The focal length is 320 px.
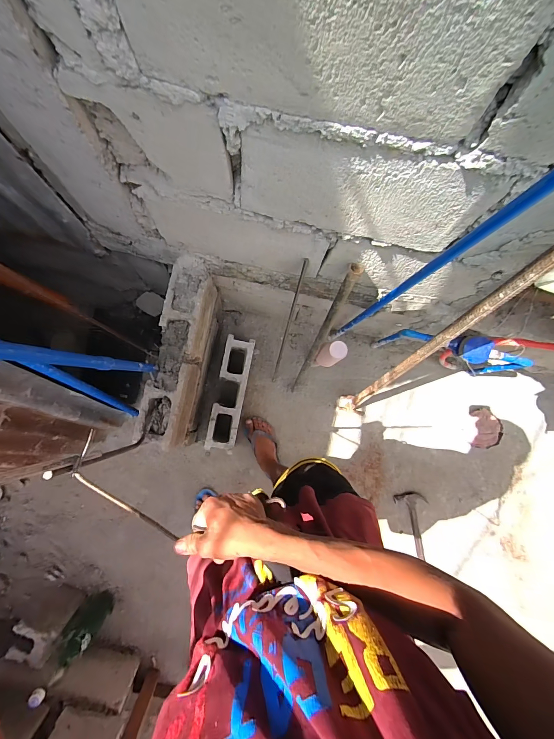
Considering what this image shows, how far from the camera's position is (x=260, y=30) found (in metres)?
0.32

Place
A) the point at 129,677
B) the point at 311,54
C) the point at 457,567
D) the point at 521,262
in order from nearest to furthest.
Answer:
1. the point at 311,54
2. the point at 521,262
3. the point at 129,677
4. the point at 457,567

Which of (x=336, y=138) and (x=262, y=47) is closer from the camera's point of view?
(x=262, y=47)

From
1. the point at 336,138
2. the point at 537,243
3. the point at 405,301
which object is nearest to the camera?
the point at 336,138

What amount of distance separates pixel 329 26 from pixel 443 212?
1.046 feet

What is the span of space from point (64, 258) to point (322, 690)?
1.31 m

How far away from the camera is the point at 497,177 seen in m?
0.44

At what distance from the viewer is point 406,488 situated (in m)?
1.25

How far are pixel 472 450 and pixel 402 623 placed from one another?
1.17 m

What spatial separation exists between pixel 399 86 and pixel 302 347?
0.96m

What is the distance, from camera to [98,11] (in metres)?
0.32

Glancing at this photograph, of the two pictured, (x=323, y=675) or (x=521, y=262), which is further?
(x=521, y=262)

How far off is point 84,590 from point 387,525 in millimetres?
1128

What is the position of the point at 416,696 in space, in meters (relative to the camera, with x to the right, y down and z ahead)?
(0.095, 0.223, 0.220)

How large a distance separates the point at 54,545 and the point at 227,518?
46.56 inches

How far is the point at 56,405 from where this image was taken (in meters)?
0.81

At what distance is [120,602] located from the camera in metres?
1.17

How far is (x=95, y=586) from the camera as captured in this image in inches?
45.96

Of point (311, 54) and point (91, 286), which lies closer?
point (311, 54)

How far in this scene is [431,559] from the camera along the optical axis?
122.6 cm

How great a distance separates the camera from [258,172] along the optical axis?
1.674 feet

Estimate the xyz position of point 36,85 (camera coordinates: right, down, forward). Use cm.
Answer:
(-31.8, -37.5, 42.7)

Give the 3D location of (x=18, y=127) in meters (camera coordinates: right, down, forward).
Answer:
(-0.418, -0.392, 0.523)
